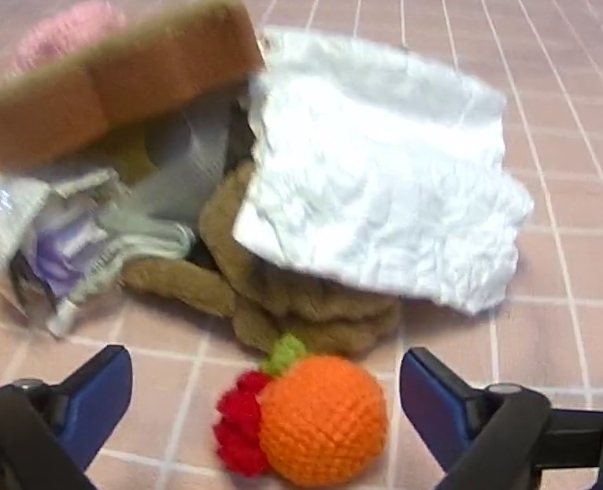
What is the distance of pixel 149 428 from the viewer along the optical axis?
0.674ft

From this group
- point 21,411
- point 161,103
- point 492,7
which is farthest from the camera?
point 492,7

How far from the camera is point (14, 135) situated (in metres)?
0.21

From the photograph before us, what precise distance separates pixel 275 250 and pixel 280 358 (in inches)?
1.37

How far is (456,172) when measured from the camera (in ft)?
0.75

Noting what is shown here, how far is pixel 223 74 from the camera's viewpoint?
0.21 m

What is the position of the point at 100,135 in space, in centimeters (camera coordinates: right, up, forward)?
(-8.1, 4.4, 22.6)

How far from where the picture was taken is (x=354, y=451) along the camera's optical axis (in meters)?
0.17

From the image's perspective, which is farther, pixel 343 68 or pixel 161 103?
pixel 343 68

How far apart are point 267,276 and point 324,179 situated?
0.127 feet

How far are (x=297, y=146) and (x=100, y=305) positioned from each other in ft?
0.38

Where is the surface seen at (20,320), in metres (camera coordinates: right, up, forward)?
(-0.125, -0.035, 0.241)

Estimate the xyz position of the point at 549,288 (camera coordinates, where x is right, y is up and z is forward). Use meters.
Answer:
(0.110, -0.020, 0.247)

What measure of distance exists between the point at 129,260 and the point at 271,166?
0.08 m

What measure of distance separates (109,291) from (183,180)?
0.06 meters

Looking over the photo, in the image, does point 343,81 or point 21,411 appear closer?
point 21,411

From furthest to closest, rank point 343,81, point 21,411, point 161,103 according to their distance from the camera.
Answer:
point 343,81 > point 161,103 > point 21,411

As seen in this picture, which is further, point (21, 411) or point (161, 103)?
point (161, 103)

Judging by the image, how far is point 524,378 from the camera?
215 millimetres

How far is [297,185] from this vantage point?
0.20 meters

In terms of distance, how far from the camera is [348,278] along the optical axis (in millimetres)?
197

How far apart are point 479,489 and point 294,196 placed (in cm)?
14.0

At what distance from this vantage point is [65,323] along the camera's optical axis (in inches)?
9.15
